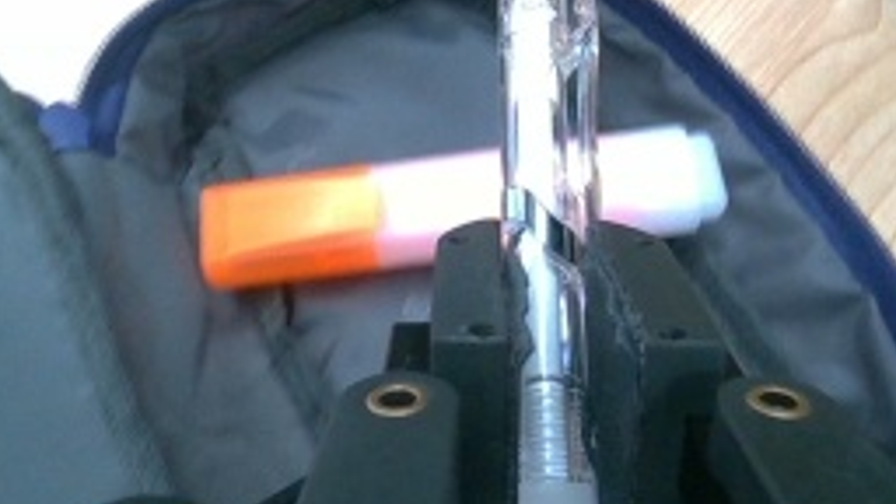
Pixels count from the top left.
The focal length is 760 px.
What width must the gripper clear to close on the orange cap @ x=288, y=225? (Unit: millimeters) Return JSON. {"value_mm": 24}
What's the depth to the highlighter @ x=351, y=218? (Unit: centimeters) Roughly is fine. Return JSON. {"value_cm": 17}
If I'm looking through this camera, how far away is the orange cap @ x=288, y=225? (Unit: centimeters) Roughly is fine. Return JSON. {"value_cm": 17}
